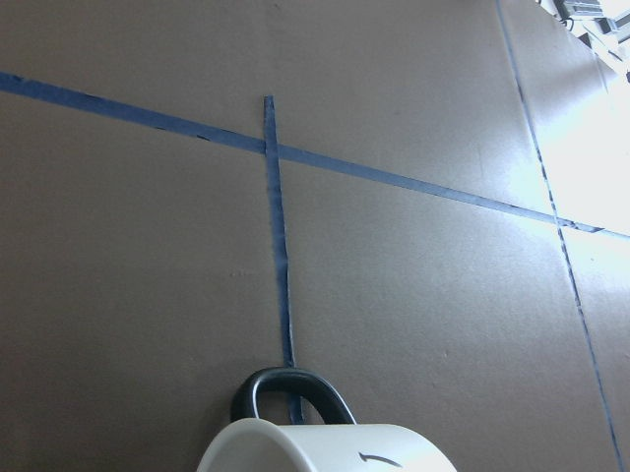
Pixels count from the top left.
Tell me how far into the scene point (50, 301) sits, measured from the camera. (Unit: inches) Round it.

7 inches or so.

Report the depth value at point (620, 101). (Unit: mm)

Approximately 893 millimeters.

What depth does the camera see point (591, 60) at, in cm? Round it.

84 centimeters.

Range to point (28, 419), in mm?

Looks like 172 millimeters.

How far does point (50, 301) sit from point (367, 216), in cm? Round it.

Best guess: 21 centimeters.

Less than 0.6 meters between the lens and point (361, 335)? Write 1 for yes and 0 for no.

1

